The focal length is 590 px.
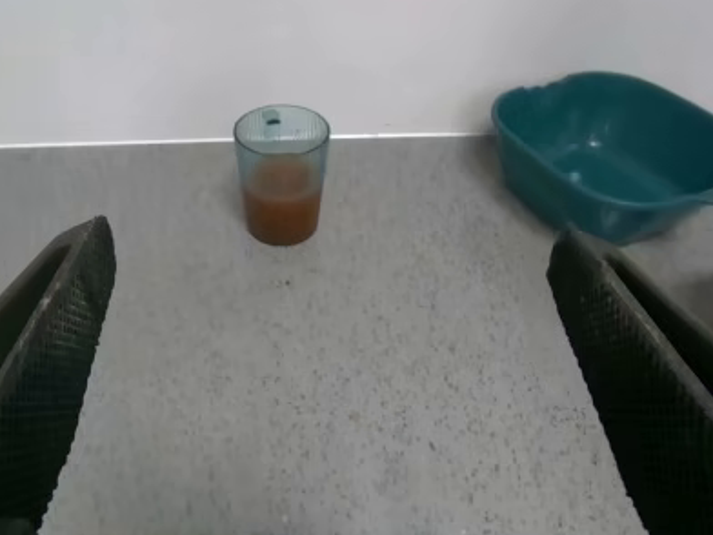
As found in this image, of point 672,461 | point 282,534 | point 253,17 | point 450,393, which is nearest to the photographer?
point 672,461

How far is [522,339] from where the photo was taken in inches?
19.95

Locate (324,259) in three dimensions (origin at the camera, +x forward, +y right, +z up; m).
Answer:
(0.552, -0.031, 0.008)

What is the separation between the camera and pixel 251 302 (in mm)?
507

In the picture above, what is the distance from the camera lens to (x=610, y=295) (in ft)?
0.352

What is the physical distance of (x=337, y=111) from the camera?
0.679 meters

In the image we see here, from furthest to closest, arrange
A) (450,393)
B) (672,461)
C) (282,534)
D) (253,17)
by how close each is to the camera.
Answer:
(253,17) → (450,393) → (282,534) → (672,461)

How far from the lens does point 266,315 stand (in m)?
0.498

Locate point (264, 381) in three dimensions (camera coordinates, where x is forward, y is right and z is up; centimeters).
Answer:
(45.1, -7.2, -8.8)

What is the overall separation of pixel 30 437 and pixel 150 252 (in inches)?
19.19

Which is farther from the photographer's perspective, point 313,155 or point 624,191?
point 624,191

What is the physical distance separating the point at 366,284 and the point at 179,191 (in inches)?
9.10

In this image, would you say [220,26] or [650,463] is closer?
[650,463]

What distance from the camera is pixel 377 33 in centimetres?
62.3

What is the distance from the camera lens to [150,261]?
0.531m

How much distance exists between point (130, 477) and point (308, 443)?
0.125 meters

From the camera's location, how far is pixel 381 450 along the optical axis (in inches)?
16.59

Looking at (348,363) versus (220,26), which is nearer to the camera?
(348,363)

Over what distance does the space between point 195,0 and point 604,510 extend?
559mm

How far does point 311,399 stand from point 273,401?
1.14 inches

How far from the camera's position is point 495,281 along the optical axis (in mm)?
552

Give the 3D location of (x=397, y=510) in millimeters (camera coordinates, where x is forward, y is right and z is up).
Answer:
(392, 26, -159)

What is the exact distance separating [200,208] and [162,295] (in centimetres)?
12.4
